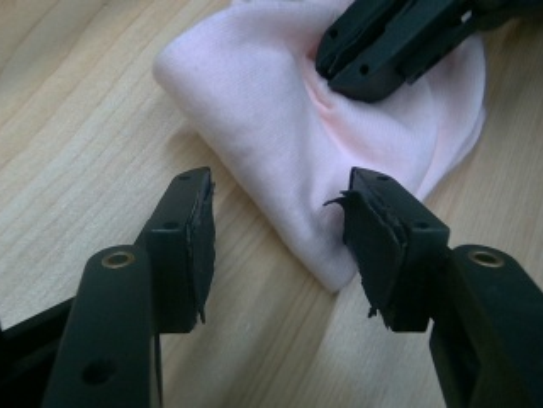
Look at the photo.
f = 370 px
> Need the closer of the spot at pixel [470, 143] and the cloth seen at [277, 109] to the camera.
The cloth seen at [277, 109]
> Is the spot at pixel [426, 225] at a shallower depth than the spot at pixel [257, 26]? Reply YES or NO.
YES
> I'm trying to tell which is farther from the camera, the spot at pixel [41, 174] or the spot at pixel [474, 175].
The spot at pixel [474, 175]
> what depth is the spot at pixel [291, 345] at
9.9 cm
> depth of the spot at pixel [168, 206]
7.9 cm
